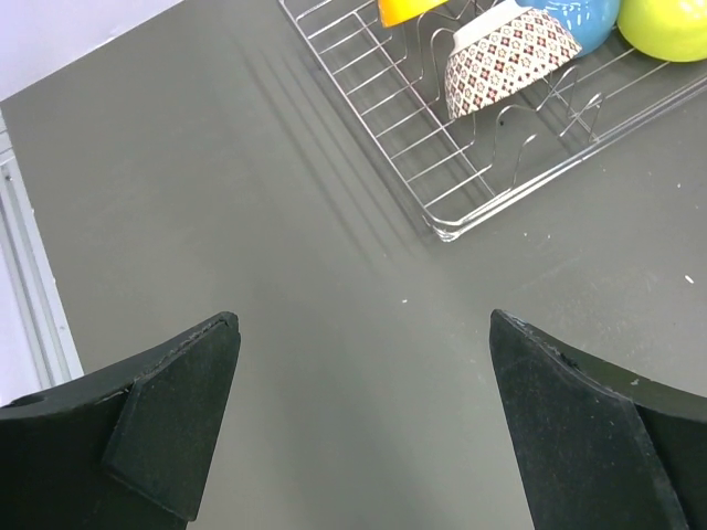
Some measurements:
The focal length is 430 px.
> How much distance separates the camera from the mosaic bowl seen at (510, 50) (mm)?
333
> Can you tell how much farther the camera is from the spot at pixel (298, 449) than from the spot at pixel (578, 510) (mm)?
298
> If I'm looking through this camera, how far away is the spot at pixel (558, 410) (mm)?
95
